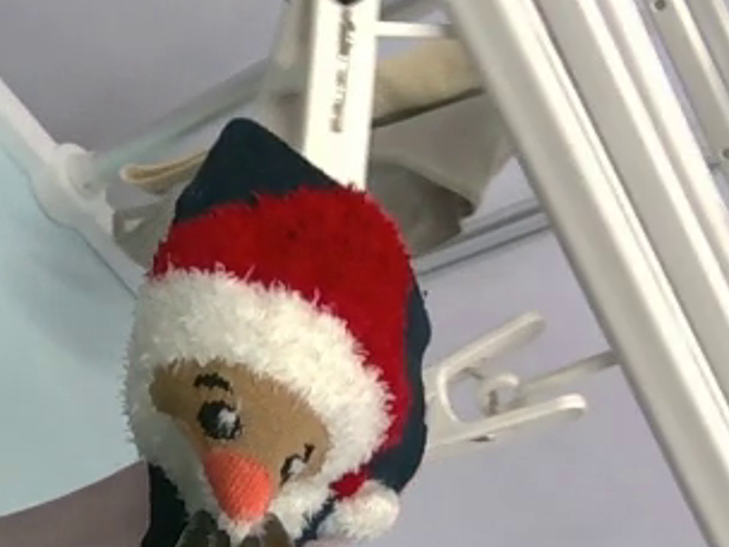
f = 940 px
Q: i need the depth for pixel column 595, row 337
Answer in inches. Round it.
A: ~35in
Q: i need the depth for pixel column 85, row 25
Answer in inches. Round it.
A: ~28in
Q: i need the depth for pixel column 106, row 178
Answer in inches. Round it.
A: ~27in
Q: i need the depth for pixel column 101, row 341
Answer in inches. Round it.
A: ~27in
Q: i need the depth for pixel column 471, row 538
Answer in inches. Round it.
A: ~35in
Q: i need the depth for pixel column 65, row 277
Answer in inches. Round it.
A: ~26in
